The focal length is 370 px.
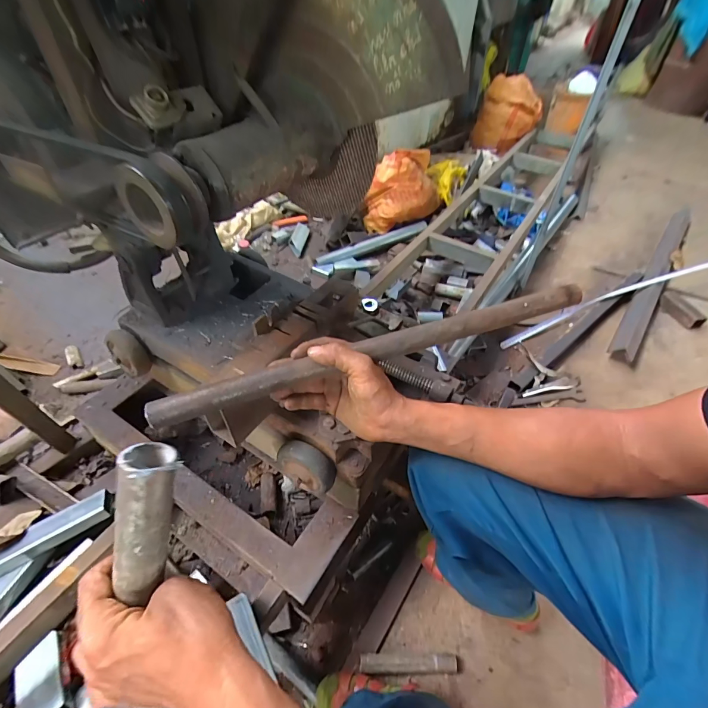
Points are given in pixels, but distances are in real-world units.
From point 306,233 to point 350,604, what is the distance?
1.215 m

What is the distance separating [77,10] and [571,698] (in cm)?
115.6

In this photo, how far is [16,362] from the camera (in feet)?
3.558

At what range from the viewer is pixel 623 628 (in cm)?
34.5

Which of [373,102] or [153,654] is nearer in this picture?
[153,654]

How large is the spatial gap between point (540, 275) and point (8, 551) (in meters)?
1.733

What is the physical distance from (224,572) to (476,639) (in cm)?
48.1

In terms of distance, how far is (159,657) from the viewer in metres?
0.226

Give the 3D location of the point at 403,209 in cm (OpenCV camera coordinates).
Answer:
(19.4, -56.7, 145.4)

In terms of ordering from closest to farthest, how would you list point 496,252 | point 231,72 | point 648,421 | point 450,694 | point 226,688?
point 226,688 → point 648,421 → point 231,72 → point 450,694 → point 496,252

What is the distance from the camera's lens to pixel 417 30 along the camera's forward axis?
363 mm

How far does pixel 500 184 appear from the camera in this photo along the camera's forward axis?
1.717 meters

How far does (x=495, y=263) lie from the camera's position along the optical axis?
1.168 m

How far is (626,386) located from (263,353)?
43.88 inches

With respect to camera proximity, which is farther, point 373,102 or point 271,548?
point 271,548

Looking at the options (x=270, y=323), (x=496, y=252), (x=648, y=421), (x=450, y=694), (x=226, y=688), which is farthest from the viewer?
(x=496, y=252)

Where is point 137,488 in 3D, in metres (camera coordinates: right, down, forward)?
(-0.134, 0.083, 0.229)

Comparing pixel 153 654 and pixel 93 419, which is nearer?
pixel 153 654

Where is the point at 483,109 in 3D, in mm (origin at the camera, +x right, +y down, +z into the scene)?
(782, -1471, 2236)

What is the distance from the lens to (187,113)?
1.312 ft

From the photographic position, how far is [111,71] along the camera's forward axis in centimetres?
39.8

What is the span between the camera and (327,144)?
449 mm

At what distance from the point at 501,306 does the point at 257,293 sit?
48.4 centimetres
